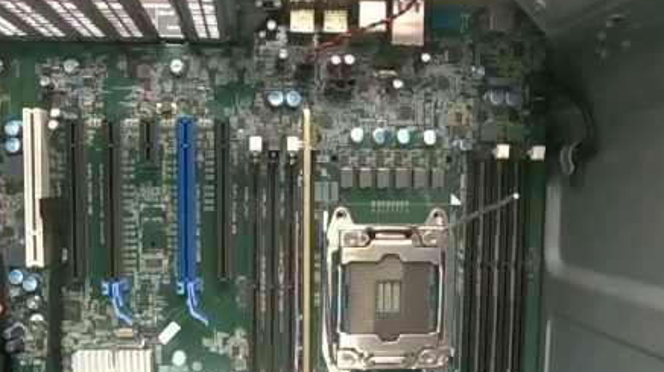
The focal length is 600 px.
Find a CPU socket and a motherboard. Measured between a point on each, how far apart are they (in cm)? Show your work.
CPU socket: pixel (388, 305), depth ≈ 34.8 cm
Motherboard: pixel (275, 245), depth ≈ 34.4 cm
Gap in the image plane ≈ 7.4 cm
Depth gap = 34.8 - 34.4 = 0.4 cm
Distance = √(gap in the image plane² + depth gap²) = √(7.4² + 0.4²) = 7.4 cm
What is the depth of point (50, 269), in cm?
33.0
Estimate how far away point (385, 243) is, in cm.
34.3
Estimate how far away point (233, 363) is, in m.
0.349
